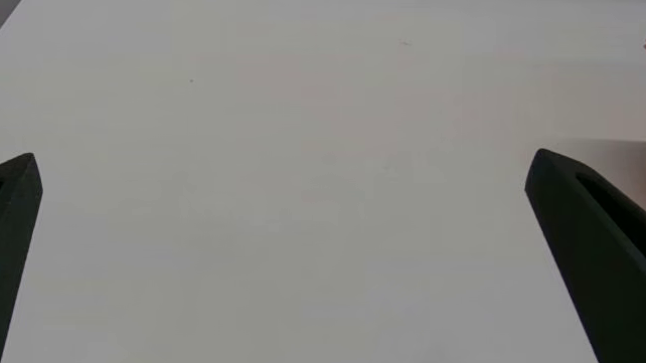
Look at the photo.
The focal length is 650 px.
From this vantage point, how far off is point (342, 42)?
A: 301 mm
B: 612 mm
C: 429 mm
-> B
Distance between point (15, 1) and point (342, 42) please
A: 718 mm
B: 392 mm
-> B
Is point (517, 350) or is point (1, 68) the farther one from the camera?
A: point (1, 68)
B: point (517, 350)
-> A
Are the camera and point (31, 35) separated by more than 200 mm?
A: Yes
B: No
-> A
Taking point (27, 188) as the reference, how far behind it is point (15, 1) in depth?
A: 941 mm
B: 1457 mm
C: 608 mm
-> C
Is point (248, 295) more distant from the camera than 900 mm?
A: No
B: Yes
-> A
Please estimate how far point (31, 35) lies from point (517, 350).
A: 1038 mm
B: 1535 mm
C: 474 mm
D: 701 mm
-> C
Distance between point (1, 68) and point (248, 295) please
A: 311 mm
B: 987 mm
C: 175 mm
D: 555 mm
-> A
